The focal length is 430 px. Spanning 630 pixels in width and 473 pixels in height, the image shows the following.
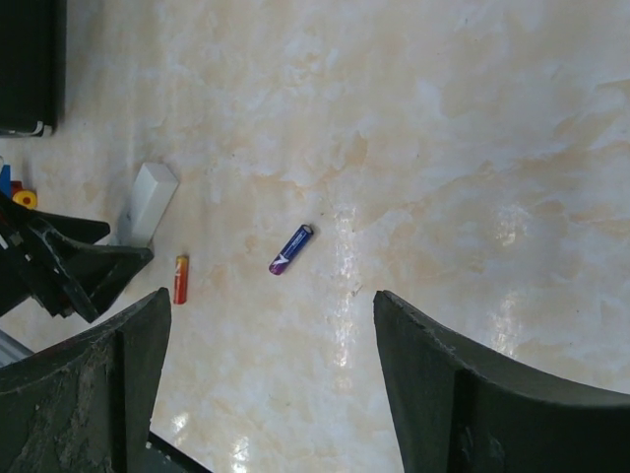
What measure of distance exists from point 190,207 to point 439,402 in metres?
0.317

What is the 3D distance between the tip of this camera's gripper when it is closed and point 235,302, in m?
0.203

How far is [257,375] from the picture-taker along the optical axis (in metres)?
0.331

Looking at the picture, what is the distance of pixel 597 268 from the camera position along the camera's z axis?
0.670 ft

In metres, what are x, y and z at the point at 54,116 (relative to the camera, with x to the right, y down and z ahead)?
(-0.331, -0.152, 0.514)

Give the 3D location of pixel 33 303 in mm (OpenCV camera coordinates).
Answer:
(-410, 97, 587)

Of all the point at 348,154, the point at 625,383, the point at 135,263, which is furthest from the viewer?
the point at 135,263

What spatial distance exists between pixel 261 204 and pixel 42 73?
353 mm

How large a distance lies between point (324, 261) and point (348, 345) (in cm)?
5.8

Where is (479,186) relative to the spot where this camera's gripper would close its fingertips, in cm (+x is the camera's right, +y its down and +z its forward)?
(10.2, -4.8, 8.4)

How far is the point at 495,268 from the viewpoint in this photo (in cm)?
22.9

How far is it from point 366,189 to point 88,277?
247mm

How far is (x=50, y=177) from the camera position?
1.751ft

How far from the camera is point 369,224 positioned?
0.886 feet

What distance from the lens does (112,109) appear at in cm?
43.9

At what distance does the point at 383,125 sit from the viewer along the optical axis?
0.860 feet

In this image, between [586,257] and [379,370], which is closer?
[586,257]

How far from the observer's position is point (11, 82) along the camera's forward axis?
0.430m

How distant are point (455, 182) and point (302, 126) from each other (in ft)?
0.370

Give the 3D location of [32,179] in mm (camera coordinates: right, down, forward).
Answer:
(-397, -80, 568)

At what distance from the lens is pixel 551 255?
0.703ft

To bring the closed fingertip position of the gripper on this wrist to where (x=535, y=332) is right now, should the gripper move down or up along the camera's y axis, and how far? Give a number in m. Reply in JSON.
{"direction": "down", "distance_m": 0.026}

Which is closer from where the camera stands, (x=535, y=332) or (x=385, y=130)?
(x=535, y=332)

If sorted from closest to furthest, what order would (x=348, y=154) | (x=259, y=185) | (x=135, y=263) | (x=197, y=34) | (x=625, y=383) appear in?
(x=625, y=383) → (x=348, y=154) → (x=259, y=185) → (x=197, y=34) → (x=135, y=263)

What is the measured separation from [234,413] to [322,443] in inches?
3.45

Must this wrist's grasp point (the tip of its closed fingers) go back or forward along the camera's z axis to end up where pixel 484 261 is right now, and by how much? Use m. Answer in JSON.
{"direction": "forward", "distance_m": 0.084}
